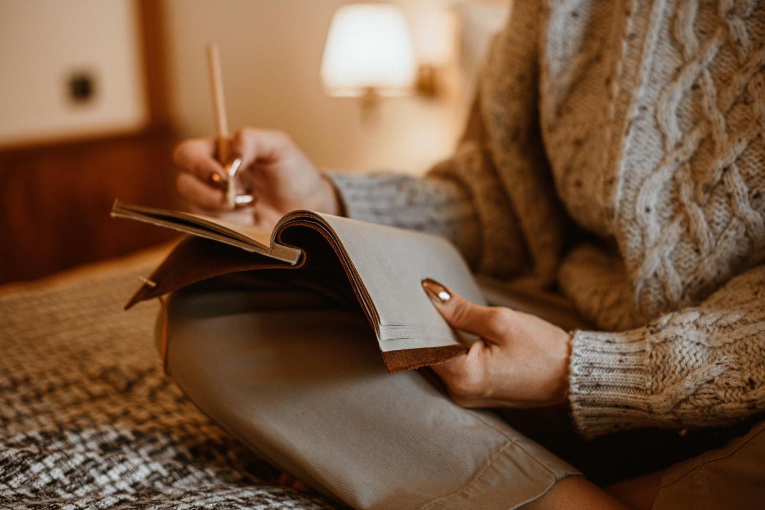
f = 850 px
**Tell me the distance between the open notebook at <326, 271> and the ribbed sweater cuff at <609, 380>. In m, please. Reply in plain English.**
distance from the open notebook at <326, 271> to the ribbed sweater cuff at <609, 380> is roughly 0.219 meters

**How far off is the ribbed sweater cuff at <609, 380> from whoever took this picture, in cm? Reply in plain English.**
Relative to the camera, the ribbed sweater cuff at <609, 380> sits at a depth of 61.2 centimeters.

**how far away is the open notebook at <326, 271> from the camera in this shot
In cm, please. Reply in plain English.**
The open notebook at <326, 271> is at a depth of 62.5 centimeters.

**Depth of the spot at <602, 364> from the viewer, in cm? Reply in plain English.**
From the lens, the spot at <602, 364> is about 61.5 centimeters away.

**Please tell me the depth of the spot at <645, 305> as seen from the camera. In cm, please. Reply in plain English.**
From the lens, the spot at <645, 305> is about 69.7 centimeters away.

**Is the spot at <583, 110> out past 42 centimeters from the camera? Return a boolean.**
true

